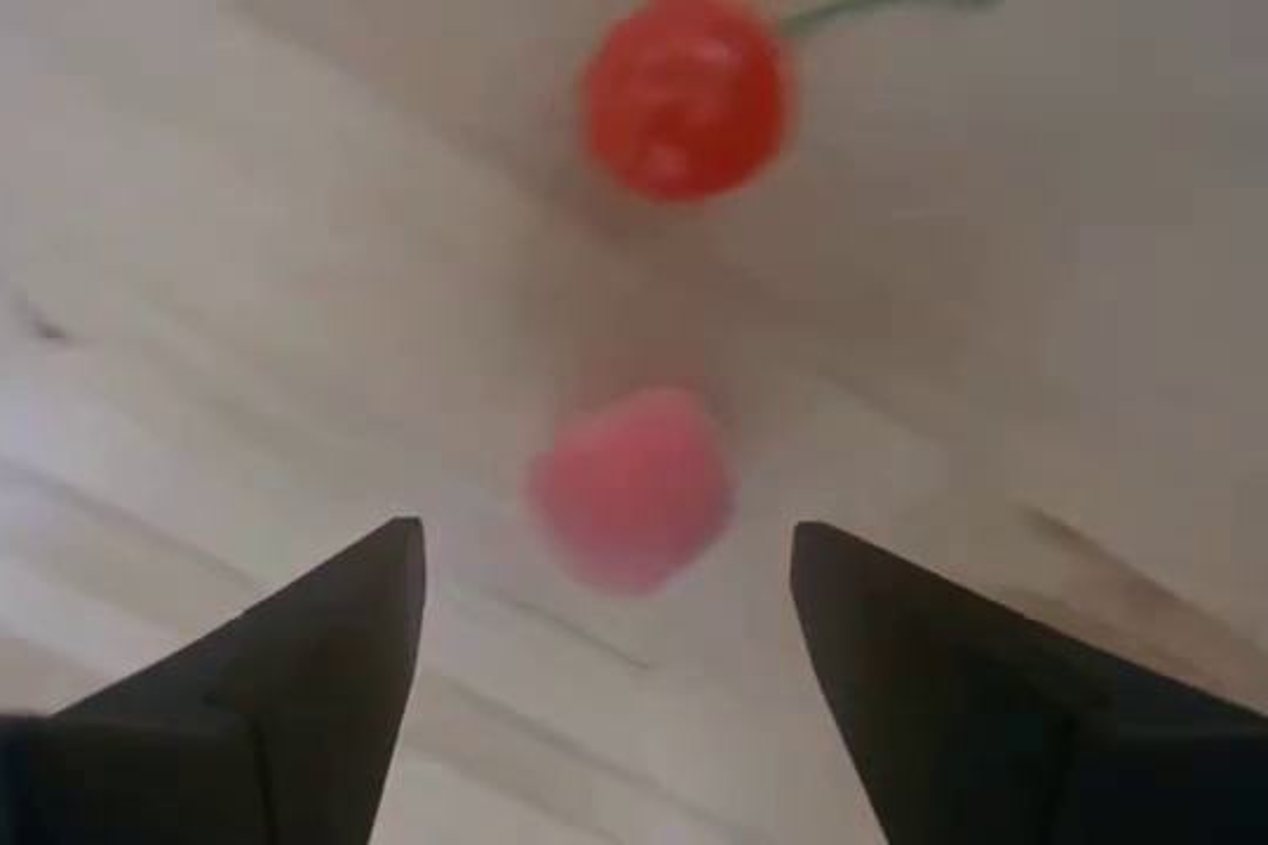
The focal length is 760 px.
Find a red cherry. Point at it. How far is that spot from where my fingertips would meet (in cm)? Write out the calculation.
Where the fingertips would meet: pixel (631, 555), depth ≈ 10.9 cm
Red cherry: pixel (686, 73), depth ≈ 8.9 cm
Forward = object depth - fingertip depth = 8.9 - 10.9 = -2.0 cm
Right of the fingertips ≈ 0.5 cm
Down from the fingertips ≈ -6.0 cm
Total distance = √(forward² + right² + down²) = √((-2.0)² + 0.5² + (-6.0)²) = 6.3 cm
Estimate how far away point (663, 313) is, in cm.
12.0
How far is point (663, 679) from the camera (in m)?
0.153
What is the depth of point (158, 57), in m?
0.111
